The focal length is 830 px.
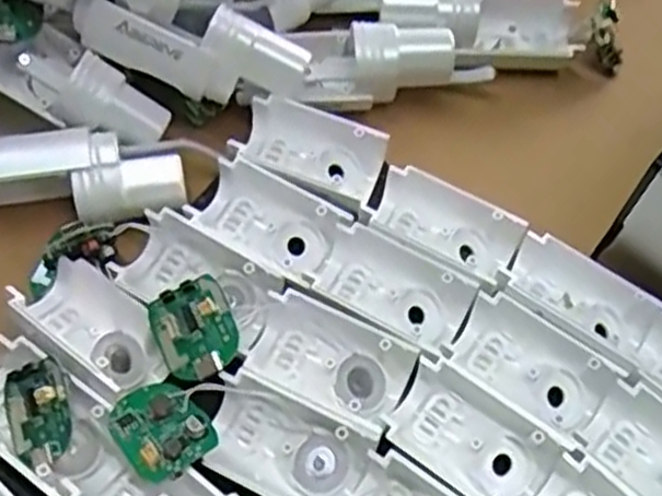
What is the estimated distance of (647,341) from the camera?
1.020 ft

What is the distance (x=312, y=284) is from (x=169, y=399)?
66 mm

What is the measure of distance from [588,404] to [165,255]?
16.6cm

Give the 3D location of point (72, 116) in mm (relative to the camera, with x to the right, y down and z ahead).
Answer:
(-104, -53, 334)

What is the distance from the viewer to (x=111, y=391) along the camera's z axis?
0.913 ft

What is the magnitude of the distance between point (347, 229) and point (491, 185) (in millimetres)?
105

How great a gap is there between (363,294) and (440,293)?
0.097 feet

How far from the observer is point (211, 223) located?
32.4 cm

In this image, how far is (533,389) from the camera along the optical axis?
0.298 meters

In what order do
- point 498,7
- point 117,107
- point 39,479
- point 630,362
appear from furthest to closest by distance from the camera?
point 498,7, point 117,107, point 630,362, point 39,479

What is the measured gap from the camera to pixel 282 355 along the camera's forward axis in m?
0.307

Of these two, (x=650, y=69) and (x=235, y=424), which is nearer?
(x=235, y=424)

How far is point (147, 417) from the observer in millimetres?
275

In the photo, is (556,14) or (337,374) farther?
(556,14)

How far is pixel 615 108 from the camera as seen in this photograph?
15.39 inches

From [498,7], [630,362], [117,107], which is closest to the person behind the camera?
[630,362]

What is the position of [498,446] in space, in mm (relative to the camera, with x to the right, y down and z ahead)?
(58, 69, 287)

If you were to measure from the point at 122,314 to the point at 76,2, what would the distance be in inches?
4.84

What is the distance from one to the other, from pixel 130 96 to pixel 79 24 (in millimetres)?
34

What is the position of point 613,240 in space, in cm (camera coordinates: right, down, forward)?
(10.8, -0.3, 31.9)

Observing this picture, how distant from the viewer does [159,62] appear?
33.1cm

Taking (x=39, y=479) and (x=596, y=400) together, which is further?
(x=596, y=400)

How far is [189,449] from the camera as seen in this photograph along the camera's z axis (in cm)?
26.9
